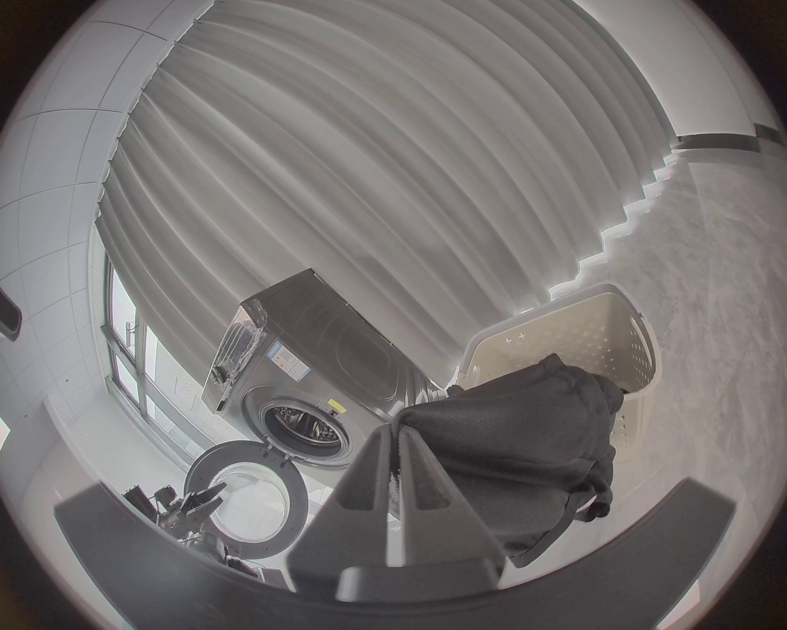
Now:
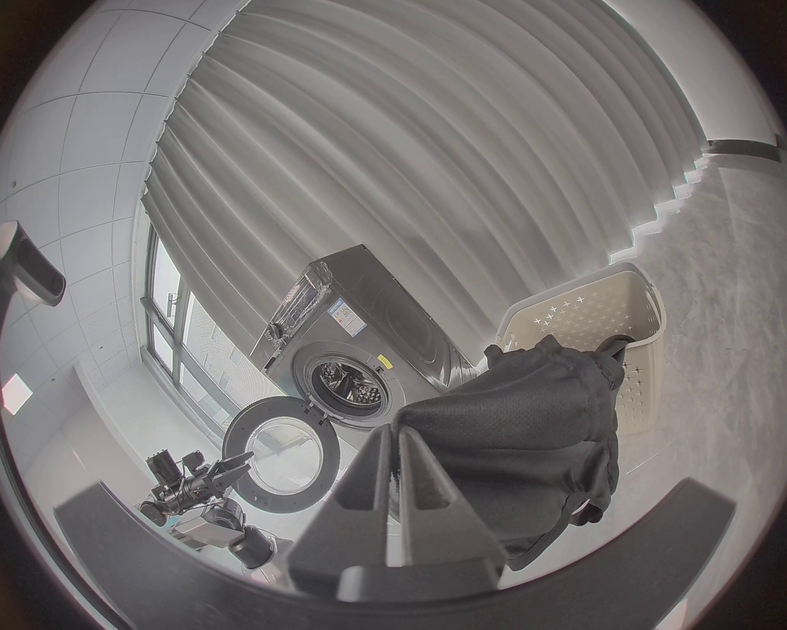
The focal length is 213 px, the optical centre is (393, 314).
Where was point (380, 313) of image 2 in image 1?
[328, 351]
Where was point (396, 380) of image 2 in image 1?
[353, 423]
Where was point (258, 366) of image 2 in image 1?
[211, 408]
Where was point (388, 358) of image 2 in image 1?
[339, 402]
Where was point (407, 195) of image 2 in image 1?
[357, 211]
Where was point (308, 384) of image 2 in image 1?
[263, 426]
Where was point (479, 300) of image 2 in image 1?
[442, 321]
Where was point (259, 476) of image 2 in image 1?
[225, 526]
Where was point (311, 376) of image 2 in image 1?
[264, 419]
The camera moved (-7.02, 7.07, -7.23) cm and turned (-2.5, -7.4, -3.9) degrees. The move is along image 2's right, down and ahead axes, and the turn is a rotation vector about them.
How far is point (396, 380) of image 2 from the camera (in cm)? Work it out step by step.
Match in image 1: (353, 423)
Lens distortion: too large to triangulate
Estimated depth ≈ 66.0 cm
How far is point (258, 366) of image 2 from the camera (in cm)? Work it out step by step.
Match in image 1: (211, 408)
Lens distortion: too large to triangulate
Estimated depth ≈ 79.0 cm
